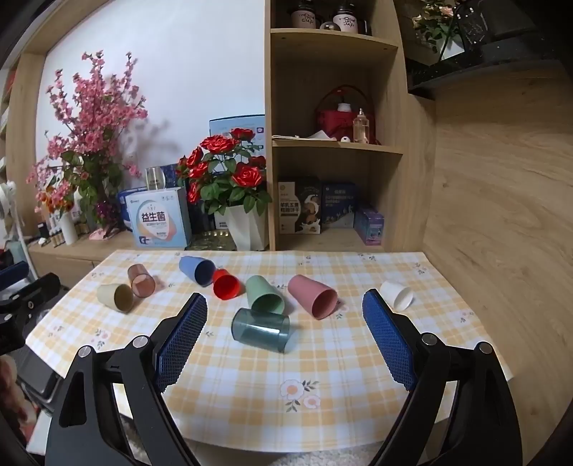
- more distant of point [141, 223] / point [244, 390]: Point [141, 223]
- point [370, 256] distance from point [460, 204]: 342mm
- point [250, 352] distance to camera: 364mm
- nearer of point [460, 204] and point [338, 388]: Point [338, 388]
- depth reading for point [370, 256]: 691mm
